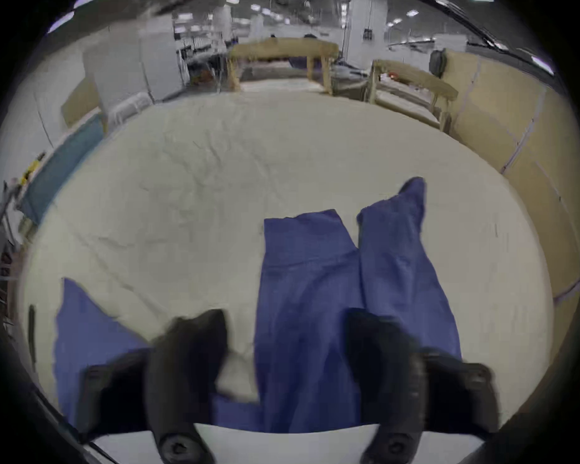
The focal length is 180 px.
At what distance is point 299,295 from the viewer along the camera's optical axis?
140mm

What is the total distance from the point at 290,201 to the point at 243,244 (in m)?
0.08

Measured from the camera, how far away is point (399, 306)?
122 millimetres

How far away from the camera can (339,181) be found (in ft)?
0.77

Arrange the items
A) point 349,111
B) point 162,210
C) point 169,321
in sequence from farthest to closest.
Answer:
point 349,111 > point 162,210 > point 169,321

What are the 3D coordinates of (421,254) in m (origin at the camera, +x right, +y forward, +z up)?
(0.150, 0.166, -0.025)

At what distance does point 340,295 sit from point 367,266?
0.04 meters

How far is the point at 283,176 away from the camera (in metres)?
0.23

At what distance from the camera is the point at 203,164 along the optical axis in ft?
0.82

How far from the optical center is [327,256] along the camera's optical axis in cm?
15.1

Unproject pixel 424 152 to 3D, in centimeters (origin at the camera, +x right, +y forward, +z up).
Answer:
(32.7, 32.4, 19.4)

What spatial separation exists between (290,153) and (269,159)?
0.123 feet

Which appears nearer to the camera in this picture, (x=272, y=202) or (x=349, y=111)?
(x=272, y=202)

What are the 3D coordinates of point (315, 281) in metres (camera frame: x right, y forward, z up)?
(0.020, 0.139, -0.040)

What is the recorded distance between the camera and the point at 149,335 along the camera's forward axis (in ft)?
0.38

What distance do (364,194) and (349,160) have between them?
78 millimetres

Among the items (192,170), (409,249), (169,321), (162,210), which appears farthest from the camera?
(192,170)

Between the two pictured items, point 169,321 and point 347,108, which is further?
point 347,108

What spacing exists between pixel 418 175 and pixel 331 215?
8.63 inches

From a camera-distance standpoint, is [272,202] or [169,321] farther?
[272,202]

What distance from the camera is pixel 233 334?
12.8cm

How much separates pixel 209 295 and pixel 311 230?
4.73 inches

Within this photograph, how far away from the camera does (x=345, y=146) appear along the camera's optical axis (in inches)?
11.45
